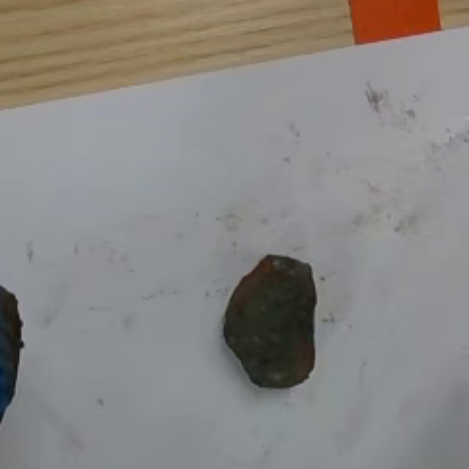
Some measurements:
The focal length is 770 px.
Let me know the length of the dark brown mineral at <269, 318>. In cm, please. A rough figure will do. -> 3 cm
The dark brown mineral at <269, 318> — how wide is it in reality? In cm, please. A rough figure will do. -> 2 cm
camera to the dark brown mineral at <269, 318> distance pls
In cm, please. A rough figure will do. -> 16 cm
